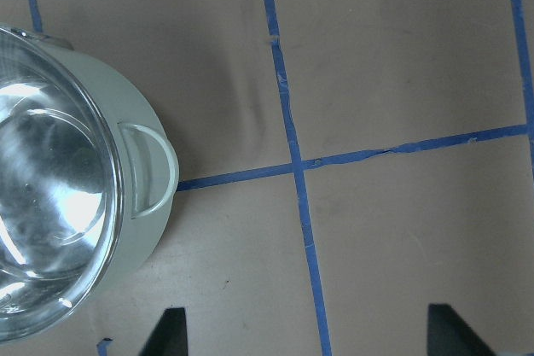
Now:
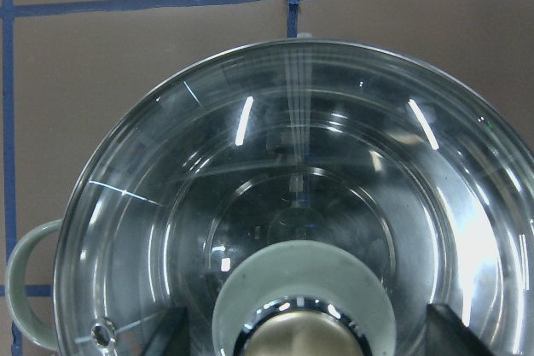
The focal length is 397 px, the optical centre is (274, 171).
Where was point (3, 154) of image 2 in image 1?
out of view
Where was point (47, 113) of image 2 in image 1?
out of view
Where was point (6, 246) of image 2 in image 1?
out of view
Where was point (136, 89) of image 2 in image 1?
out of view
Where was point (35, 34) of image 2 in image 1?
out of view
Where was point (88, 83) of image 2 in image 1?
out of view
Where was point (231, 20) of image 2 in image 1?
out of view
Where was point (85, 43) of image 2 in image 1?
out of view
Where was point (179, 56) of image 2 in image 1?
out of view
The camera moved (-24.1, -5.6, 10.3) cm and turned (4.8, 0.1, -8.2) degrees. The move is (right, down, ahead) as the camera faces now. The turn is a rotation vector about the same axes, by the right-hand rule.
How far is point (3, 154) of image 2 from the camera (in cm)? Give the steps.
In image 1: out of view, so can't triangulate
Depth by eye ≈ 33.7 cm
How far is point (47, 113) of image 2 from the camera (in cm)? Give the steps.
In image 1: out of view, so can't triangulate
Depth by eye ≈ 33.4 cm
